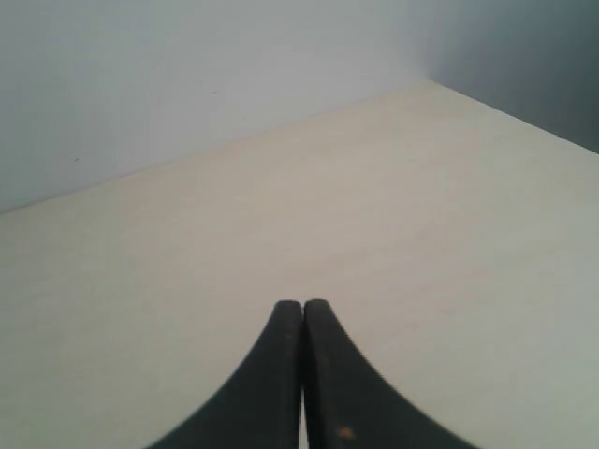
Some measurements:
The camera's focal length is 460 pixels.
Q1. I want the one farther from the camera, point x=209, y=266 or point x=488, y=257. Tell me briefly.
A1. point x=209, y=266

Q2. nearer the camera? point x=288, y=121 or point x=273, y=272
Tell me briefly.
A2. Point x=273, y=272 is closest.

Q3. Between point x=530, y=245 and point x=71, y=81, which is nearer the lens? Tell me briefly.
A3. Point x=530, y=245 is closer to the camera.

Q4. From this vantage point, how far off is point x=65, y=306? Tell me briefly.
A4. That's 43.5 centimetres.

Q5. Between point x=273, y=272 and point x=71, y=81, how far is it? Tell me briefly.
A5. That's roughly 35.8 centimetres.

Q6. How far off is point x=488, y=257 from point x=288, y=121? Tell me briefly.
A6. About 38.5 centimetres.

